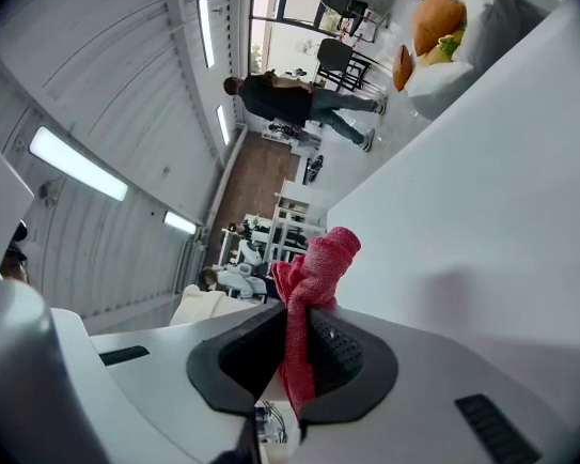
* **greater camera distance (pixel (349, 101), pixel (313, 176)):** Pixel (313, 176)
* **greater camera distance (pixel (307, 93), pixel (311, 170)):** Pixel (311, 170)
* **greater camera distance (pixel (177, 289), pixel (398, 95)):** Pixel (177, 289)
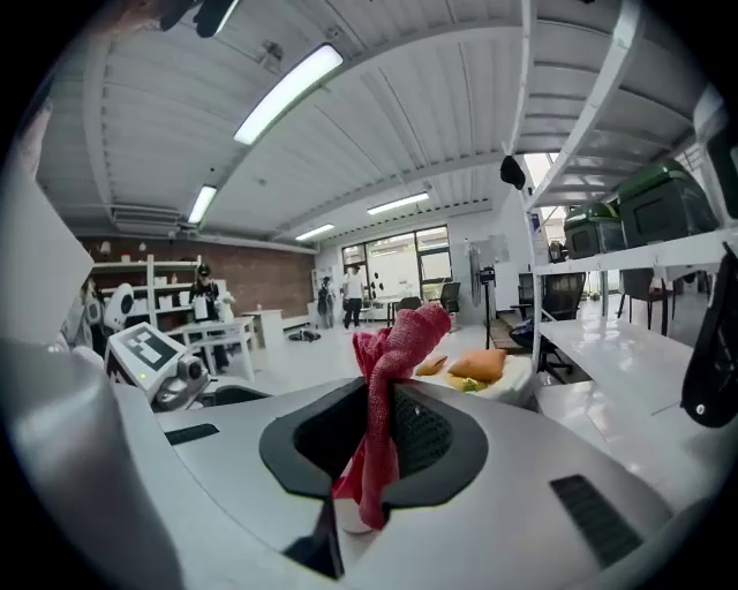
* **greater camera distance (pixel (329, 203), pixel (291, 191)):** Pixel (329, 203)
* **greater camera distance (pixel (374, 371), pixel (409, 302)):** Pixel (409, 302)
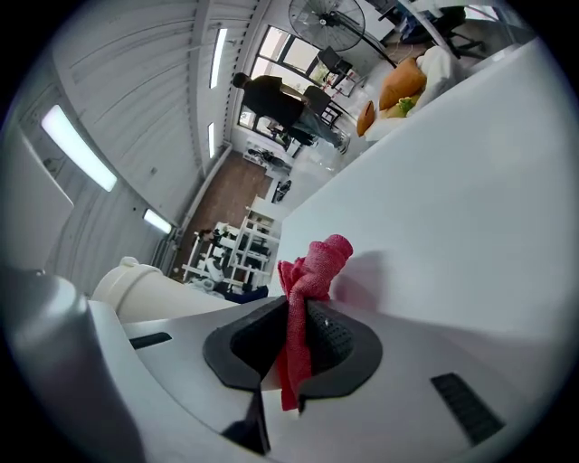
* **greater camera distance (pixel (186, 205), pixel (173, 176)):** Pixel (186, 205)
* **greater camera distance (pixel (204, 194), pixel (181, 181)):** Pixel (204, 194)
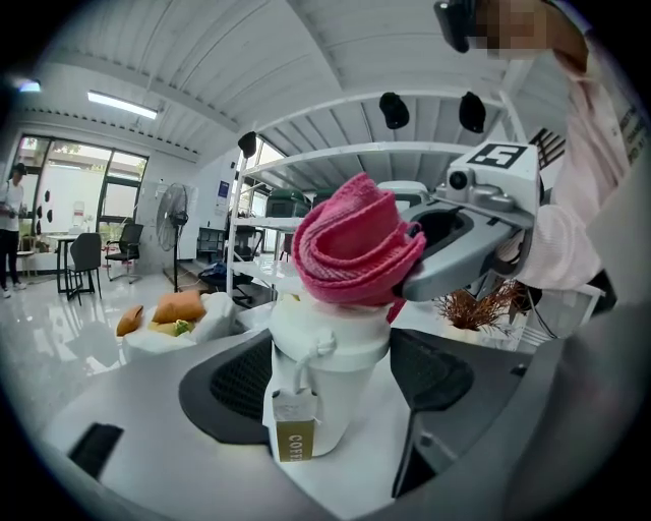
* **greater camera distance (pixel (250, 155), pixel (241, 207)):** Pixel (241, 207)
